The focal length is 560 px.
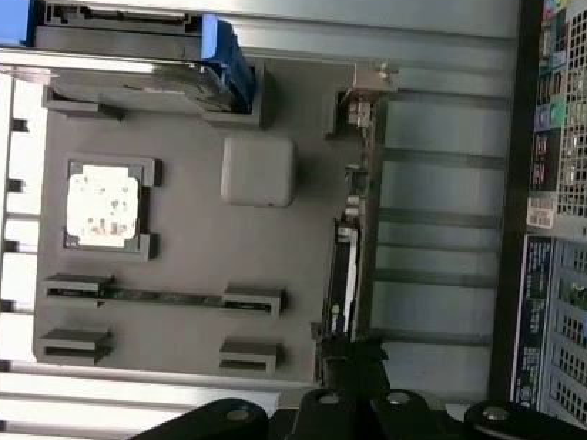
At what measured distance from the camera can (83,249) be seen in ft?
1.159

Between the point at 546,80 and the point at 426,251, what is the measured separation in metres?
0.130

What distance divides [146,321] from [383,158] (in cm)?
18.7

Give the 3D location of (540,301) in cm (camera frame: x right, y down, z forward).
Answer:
(15.7, 5.2, 35.1)

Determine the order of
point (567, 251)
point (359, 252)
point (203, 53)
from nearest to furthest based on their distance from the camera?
point (203, 53) < point (359, 252) < point (567, 251)

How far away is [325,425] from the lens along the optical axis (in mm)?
97

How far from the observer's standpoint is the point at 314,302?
36.7 cm

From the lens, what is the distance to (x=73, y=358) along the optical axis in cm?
34.9

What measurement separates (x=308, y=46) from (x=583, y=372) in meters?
0.255

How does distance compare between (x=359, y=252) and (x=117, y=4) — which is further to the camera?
(x=117, y=4)

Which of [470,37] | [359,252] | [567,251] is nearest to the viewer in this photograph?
[359,252]

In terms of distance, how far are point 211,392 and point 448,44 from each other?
0.909 feet

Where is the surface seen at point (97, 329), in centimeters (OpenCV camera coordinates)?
(-12.6, 7.0, 37.0)

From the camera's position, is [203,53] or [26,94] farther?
[26,94]

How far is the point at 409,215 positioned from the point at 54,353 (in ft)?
0.776

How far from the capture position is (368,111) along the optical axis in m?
0.279

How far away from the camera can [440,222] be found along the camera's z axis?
0.366 metres

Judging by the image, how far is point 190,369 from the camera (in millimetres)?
371

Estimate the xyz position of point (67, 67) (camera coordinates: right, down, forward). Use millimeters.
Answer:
(-87, -59, 217)

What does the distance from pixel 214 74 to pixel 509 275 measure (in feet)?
0.755

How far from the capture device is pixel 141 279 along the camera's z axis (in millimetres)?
367

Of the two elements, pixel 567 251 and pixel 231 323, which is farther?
pixel 231 323

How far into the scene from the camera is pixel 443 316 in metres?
0.371
